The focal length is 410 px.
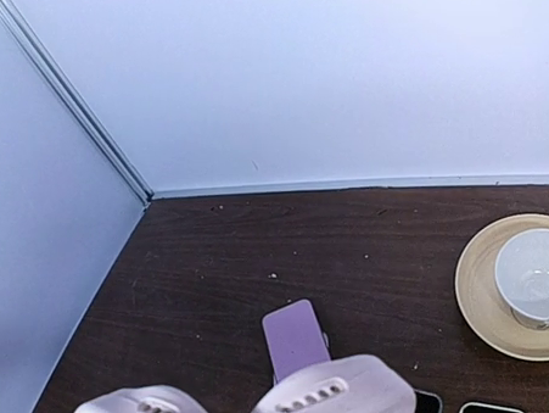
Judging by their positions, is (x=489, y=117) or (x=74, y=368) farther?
(x=74, y=368)

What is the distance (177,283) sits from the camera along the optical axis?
666 millimetres

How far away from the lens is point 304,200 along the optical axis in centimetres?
69.0

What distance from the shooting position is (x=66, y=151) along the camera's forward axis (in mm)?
749

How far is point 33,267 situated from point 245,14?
568mm

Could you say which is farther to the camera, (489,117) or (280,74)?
(280,74)

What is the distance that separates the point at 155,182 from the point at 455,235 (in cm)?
63.1

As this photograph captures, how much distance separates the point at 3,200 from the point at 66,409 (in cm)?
37.9

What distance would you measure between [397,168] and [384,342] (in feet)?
0.971

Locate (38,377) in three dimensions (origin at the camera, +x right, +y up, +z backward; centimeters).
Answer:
(-44.0, -31.7, -63.8)

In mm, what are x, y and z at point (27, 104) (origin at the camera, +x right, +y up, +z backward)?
(-462, 202, -669)

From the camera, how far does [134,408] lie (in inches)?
2.84

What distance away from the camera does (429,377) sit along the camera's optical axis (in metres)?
0.412

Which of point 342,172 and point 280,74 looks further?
point 342,172

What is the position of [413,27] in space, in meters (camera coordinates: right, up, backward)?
(0.178, 0.227, -0.473)

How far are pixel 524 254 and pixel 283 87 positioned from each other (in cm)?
40.6

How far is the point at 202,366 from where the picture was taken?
0.531m

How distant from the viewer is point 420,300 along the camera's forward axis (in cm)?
48.4

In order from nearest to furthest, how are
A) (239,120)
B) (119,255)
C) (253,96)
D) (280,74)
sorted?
1. (280,74)
2. (253,96)
3. (239,120)
4. (119,255)

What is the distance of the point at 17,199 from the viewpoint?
645mm

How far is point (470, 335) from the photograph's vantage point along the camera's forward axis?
42.6 cm

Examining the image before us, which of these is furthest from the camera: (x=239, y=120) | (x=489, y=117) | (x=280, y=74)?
(x=239, y=120)

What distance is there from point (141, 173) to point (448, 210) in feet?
2.082
